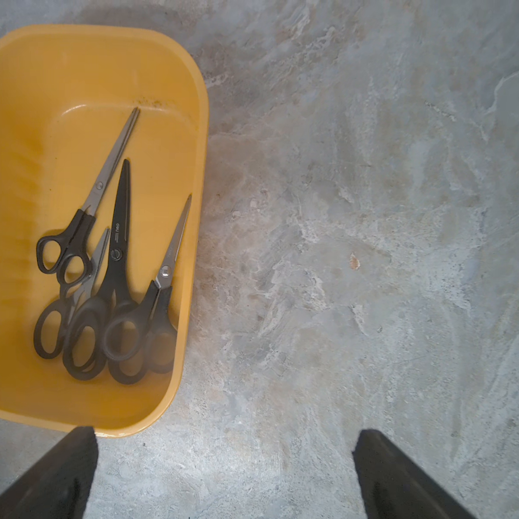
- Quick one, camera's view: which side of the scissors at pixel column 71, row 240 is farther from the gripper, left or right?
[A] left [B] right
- [A]
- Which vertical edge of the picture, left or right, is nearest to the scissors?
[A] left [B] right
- [A]
